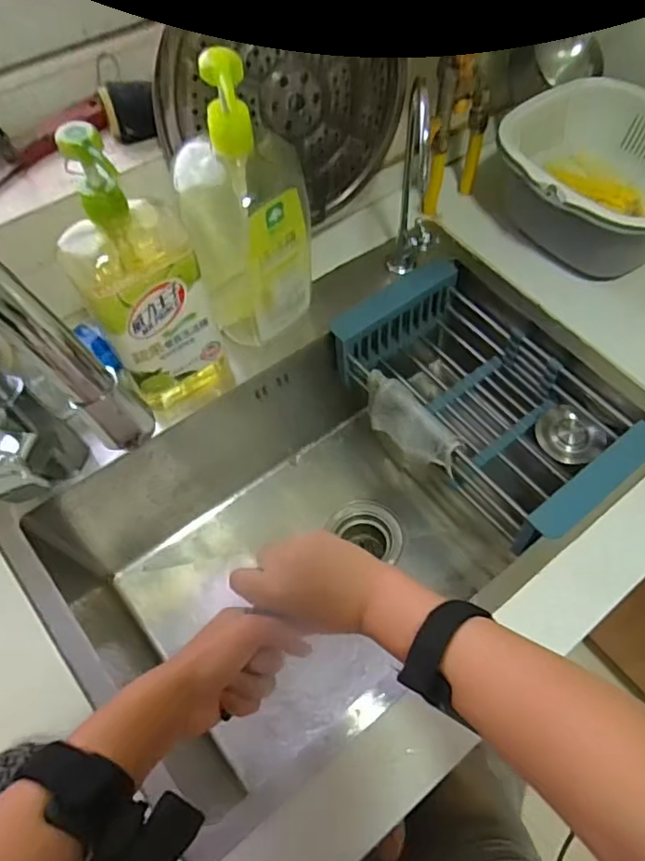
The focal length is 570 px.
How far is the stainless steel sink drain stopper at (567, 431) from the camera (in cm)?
70.9
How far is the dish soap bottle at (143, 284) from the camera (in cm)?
52.5
